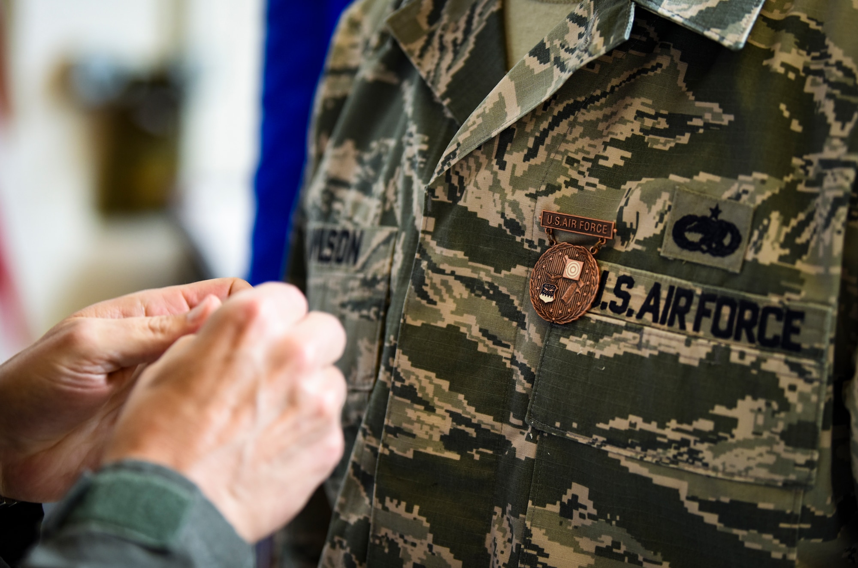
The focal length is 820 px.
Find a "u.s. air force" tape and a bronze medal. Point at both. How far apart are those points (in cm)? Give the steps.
"u.s. air force" tape: at (713, 312), depth ≈ 38.9 cm
Bronze medal: at (567, 269), depth ≈ 41.5 cm
Offset across the image ≈ 6.8 cm
Depth offset = 41.5 - 38.9 = 2.6 cm
Total distance = √(offset across the image² + depth offset²) = √(6.8² + 2.6²) = 7.3 cm
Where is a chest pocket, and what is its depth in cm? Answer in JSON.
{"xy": [690, 378], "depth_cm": 39.1}
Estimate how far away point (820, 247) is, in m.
0.374
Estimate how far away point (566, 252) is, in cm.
41.7
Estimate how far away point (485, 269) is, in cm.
44.3
